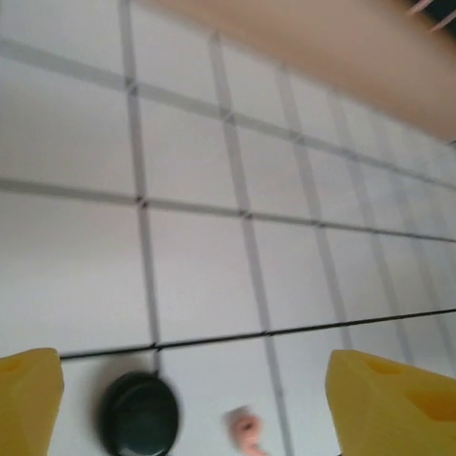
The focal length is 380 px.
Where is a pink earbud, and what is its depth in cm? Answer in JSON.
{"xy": [246, 427], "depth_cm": 25.1}
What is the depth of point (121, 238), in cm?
25.1
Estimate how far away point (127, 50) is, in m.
0.310
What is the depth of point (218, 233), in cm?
30.1
